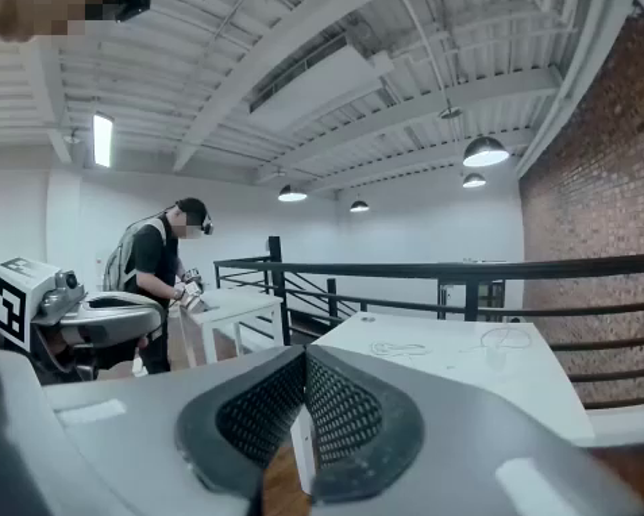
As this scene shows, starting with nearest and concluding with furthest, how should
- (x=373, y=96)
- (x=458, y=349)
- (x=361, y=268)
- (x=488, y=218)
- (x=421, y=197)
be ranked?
(x=458, y=349), (x=361, y=268), (x=373, y=96), (x=488, y=218), (x=421, y=197)

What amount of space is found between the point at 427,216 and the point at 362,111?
131.25 inches

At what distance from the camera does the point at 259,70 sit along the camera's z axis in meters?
1.275

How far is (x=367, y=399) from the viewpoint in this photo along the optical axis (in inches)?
2.61

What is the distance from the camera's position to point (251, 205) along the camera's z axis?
163.97 inches

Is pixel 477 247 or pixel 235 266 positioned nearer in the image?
pixel 235 266

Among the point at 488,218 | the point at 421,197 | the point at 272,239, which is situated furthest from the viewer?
the point at 421,197

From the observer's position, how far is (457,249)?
448.0cm

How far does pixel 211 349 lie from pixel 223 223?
3.259m

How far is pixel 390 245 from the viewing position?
544.4cm

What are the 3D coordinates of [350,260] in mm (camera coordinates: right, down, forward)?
(871, 64, 6223)

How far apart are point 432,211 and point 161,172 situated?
5.911 metres

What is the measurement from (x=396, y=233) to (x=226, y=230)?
4213 mm

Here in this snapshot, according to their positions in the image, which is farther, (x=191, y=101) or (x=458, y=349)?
(x=191, y=101)

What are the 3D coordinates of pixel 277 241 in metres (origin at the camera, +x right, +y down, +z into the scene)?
(-0.755, -0.285, 3.378)

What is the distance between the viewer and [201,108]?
192.8cm

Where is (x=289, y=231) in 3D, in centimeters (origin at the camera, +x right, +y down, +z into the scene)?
(-79.3, -64.5, 489.5)

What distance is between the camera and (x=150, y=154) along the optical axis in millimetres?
2539

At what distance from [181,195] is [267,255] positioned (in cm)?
199.2

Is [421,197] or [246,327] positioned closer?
[246,327]

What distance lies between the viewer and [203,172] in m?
3.313

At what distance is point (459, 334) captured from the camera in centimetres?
73.3

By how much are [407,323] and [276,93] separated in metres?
2.171
